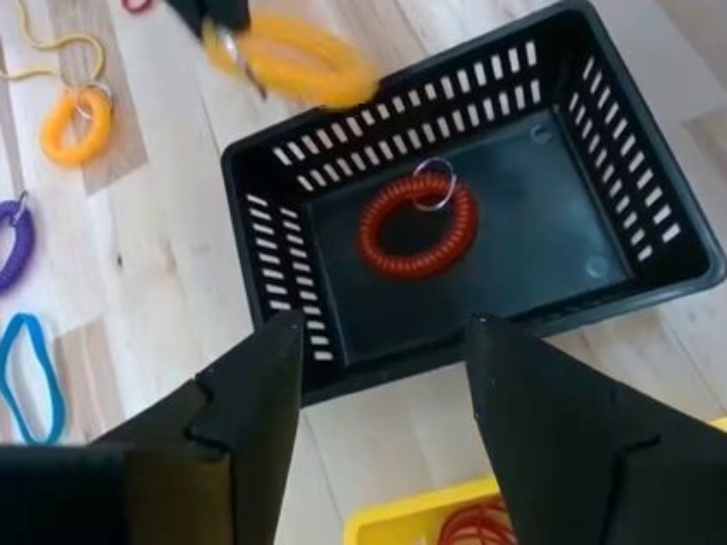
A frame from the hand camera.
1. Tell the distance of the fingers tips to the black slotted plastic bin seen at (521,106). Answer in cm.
The gap is 17.2 cm.
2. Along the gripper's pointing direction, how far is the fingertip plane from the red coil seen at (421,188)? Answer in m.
That'd be 0.150 m.
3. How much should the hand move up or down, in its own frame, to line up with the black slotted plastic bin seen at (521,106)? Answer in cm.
The gripper should go 2.4 cm up.
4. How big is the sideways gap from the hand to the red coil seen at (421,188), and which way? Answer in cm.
Close to 2.9 cm to the right.
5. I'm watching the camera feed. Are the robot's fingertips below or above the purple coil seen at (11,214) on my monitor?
In the shot, the robot's fingertips are below the purple coil seen at (11,214).
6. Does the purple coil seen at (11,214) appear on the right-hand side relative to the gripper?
no
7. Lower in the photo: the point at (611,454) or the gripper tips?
The point at (611,454) is lower in the photo.
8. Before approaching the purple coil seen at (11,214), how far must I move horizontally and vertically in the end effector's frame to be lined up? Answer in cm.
Move 21.0 cm to the left and 5.1 cm down.
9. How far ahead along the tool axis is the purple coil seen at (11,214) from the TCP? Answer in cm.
The purple coil seen at (11,214): 23.1 cm.
